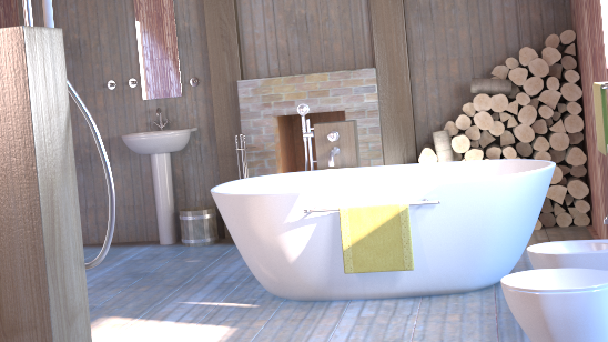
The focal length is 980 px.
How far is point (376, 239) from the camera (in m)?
5.221
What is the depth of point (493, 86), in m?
7.281
